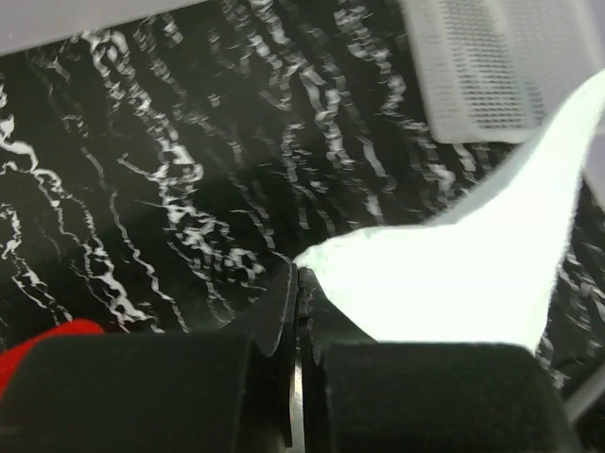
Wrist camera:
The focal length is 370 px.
By my estimate, the point at (75,175) is forty centimetres from the camera.
Seen from the camera, the point at (263,19) lies at a depth of fifty centimetres.
Measured from the camera, the point at (403,191) is fifty-one centimetres away.
The z-distance from the camera to the point at (207,140) is forty-five centimetres.
In this image, the depth of the point at (378,185) is roughly fifty centimetres.
The segment joining the point at (403,191) and the point at (378,185) has a length of four centimetres.
